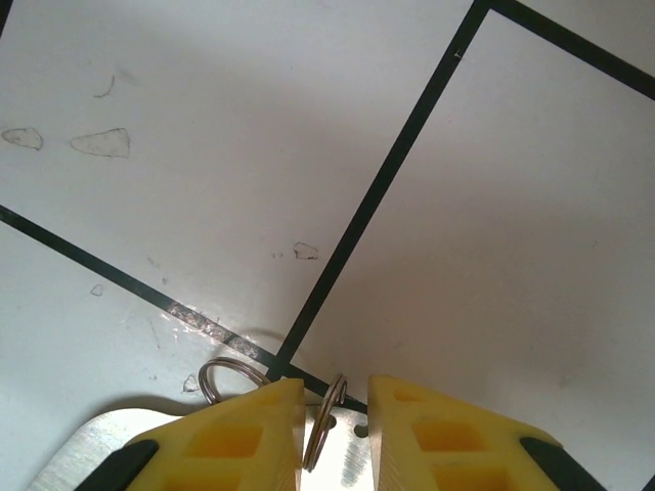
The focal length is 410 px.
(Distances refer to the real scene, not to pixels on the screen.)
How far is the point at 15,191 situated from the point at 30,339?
4.0 cm

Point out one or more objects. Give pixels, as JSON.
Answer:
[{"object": "flat metal band", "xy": [97, 456]}]

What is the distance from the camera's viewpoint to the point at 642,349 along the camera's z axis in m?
0.098

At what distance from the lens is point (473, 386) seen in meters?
0.103

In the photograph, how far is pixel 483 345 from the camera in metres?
0.101

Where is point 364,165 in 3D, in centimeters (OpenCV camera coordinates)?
(0.9, -2.0, 9.6)

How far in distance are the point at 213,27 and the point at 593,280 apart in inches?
4.26

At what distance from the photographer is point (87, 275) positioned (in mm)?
106

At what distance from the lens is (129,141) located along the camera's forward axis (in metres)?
0.099

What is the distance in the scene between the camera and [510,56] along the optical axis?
9.0 centimetres

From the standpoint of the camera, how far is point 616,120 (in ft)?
0.296

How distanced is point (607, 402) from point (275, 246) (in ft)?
0.303

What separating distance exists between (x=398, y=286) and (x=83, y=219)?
8.3cm

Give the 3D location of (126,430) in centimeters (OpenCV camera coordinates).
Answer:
(-5.6, 5.0, 11.2)

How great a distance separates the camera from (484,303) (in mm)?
99
